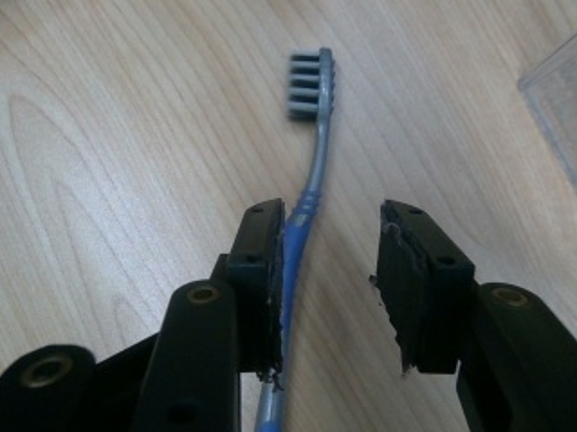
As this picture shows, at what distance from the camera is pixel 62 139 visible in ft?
0.50

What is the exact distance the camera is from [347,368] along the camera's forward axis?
0.14 meters

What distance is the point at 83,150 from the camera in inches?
5.96

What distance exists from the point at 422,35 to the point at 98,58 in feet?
0.43

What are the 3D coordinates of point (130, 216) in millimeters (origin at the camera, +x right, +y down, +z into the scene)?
(-60, 0, 149)

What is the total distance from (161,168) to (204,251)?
0.04 meters

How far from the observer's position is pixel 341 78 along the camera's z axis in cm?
15.7

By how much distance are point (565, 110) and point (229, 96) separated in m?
0.12

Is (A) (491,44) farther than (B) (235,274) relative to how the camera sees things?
Yes

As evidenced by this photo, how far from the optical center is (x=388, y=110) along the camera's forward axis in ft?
0.51

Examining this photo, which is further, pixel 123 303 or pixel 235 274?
pixel 123 303

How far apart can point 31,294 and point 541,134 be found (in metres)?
0.21

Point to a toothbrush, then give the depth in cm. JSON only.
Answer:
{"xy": [309, 193], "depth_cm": 14.4}

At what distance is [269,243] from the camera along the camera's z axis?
0.08 m

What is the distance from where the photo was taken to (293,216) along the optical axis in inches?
5.63

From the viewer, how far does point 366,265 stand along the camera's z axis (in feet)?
0.49

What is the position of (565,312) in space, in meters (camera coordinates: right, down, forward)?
(0.107, 0.037, 0.149)

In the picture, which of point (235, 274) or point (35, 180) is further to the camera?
point (35, 180)
